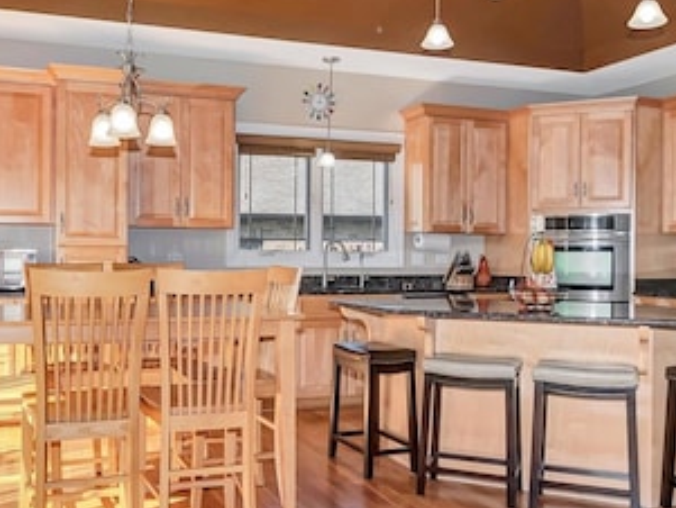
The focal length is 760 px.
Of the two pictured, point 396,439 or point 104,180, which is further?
point 104,180

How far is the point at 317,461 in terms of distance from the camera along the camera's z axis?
4431 millimetres

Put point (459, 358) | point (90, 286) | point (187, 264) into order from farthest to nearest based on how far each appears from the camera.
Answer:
point (187, 264)
point (459, 358)
point (90, 286)

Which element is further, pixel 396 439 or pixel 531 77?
pixel 531 77

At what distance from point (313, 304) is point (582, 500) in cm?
245

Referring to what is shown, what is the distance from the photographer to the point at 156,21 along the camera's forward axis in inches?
195

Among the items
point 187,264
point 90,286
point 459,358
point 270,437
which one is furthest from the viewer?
point 187,264

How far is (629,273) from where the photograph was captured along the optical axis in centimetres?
623

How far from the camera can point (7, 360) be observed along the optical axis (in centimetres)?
484

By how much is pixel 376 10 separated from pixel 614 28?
74.5 inches

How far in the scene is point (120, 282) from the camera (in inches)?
106

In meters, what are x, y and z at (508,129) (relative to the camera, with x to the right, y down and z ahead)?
(1.46, -1.09, 6.67)

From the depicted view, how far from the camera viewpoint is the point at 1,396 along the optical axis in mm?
3239

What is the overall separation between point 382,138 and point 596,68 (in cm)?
181

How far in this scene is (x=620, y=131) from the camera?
6.18 metres

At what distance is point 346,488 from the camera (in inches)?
155

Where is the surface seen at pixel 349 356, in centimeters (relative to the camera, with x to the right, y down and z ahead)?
(5, 54, 413)

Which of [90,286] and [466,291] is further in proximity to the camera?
[466,291]

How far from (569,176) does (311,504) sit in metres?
3.80

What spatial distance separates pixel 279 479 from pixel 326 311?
245 centimetres

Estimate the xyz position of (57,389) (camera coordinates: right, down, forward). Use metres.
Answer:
(-1.04, 0.50, 2.78)

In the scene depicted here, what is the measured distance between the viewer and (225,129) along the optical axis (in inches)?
221

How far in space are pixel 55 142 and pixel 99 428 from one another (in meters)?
2.80
